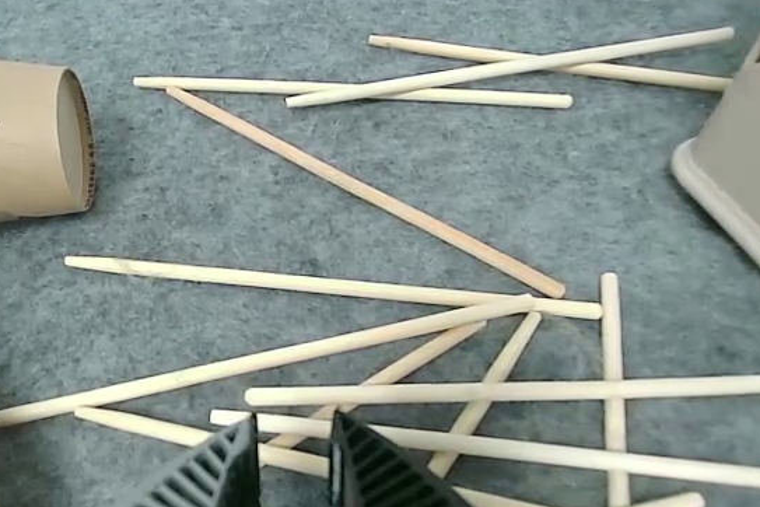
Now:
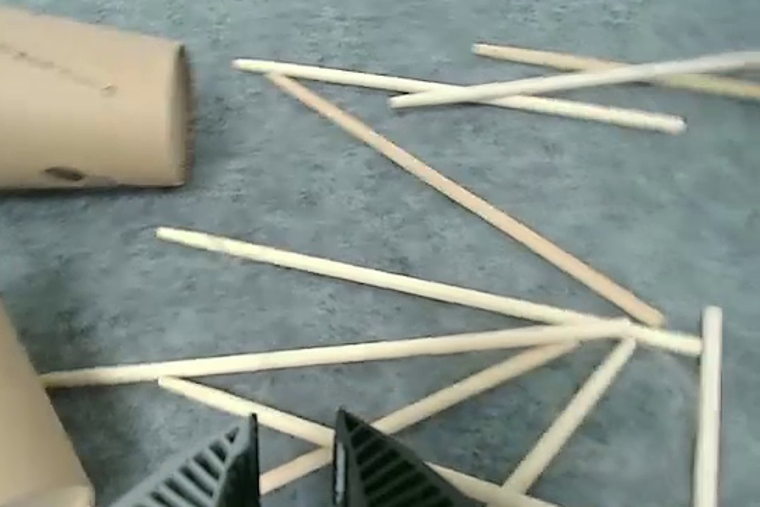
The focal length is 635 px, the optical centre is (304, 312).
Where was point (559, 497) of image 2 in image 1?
[479, 473]
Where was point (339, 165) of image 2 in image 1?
[243, 174]
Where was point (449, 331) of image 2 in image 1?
[362, 326]
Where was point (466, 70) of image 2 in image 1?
[364, 68]
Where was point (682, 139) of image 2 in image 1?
[573, 117]
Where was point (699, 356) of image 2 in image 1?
[600, 321]
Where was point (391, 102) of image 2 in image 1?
[289, 103]
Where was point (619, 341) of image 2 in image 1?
[524, 315]
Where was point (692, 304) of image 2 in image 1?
[590, 272]
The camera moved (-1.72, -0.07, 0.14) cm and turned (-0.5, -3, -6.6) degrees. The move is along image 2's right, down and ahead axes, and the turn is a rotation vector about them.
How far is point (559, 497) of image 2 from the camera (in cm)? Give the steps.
Same point in image 1: (479, 473)
Lens distortion: small
Without the rotation = (479, 473) rotated by (0.5, 3, 6.6) degrees = (495, 491)
Disparity in x = 495 − 559 = -64 px
Pixels from centre = 495 − 304 = 191 px
Depth = (focal length × move right − pixels from centre × move ahead) / disparity = (635 × (-1.72) − 191 × 0.14) / (-64) = (-1092.2 − 26.74) / (-64) = -1118.94 / (-64) = 17.5 cm
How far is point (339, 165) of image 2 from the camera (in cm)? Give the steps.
Same point in image 1: (243, 174)
Lens distortion: small
Without the rotation = (243, 174) rotated by (0.5, 3, 6.6) degrees = (293, 164)
Disparity in x = 293 − 339 = -46 px
Pixels from centre = 293 − 304 = -11 px
Depth = (focal length × move right − pixels from centre × move ahead) / disparity = (635 × (-1.72) − (-11) × 0.14) / (-46) = (-1092.2 − (-1.54)) / (-46) = -1090.66 / (-46) = 23.7 cm
